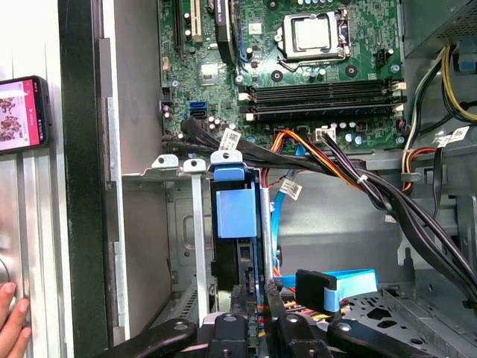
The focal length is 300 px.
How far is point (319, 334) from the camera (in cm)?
10.0
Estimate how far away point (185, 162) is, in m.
0.16
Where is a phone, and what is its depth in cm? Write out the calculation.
Location: (25, 123)
Edges: (25, 77), (25, 149)
Span in pixels = 149 - 77 = 72 px
Physical span ≈ 7.8 cm
Depth = focal length × physical span / span in pixels = 300 × 7.8 / 72 = 32.5 cm
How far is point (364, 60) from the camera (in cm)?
29.6
